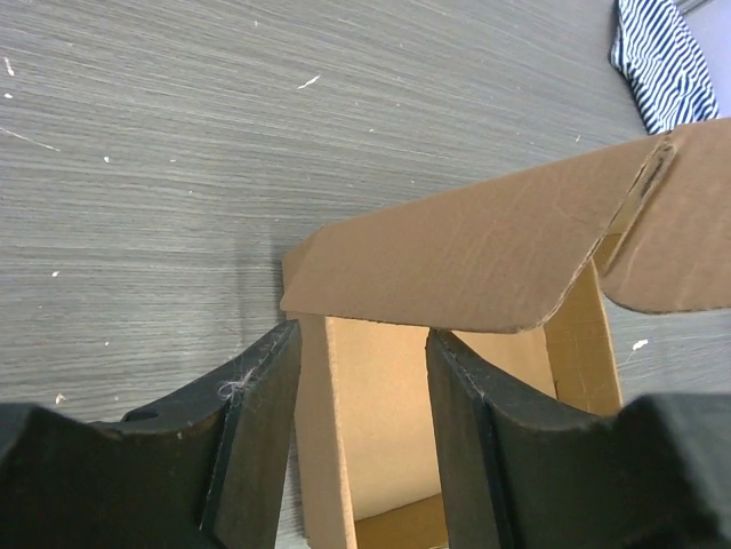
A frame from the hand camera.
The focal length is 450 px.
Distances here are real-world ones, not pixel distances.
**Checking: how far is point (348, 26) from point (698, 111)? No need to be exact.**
0.58 m

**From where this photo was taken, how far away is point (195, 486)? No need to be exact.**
0.06 m

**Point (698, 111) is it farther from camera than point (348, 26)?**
yep

